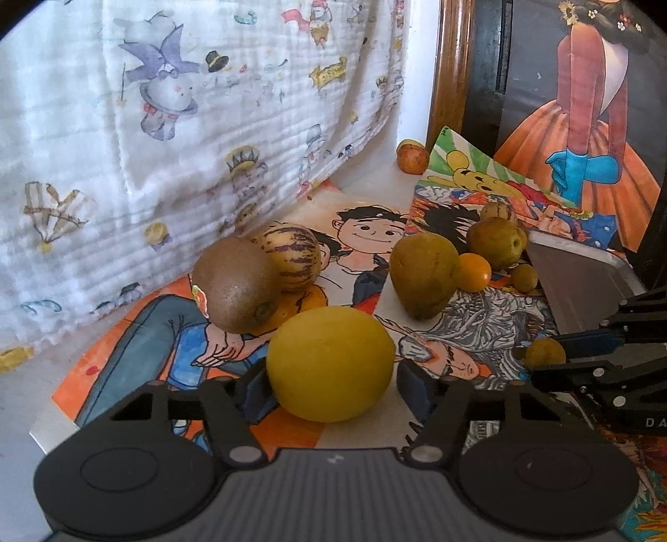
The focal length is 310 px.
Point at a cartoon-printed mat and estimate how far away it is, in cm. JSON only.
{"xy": [363, 225], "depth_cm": 34.1}
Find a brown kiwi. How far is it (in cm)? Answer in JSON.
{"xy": [236, 286], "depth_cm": 16.7}
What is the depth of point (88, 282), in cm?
12.1
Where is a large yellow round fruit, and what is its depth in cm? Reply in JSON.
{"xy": [329, 363], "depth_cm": 12.1}
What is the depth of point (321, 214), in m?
0.345
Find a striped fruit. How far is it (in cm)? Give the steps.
Location: (294, 259)
Opposite edges: (273, 223), (312, 284)
Span in pixels = √((312 − 273)² + (284 − 223)²) = 72 px
Real span ≈ 5.1 cm
Distance from the camera = focal length × real span ÷ span in pixels = 310 × 5.1 ÷ 72 = 22.0 cm
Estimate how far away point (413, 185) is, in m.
0.503
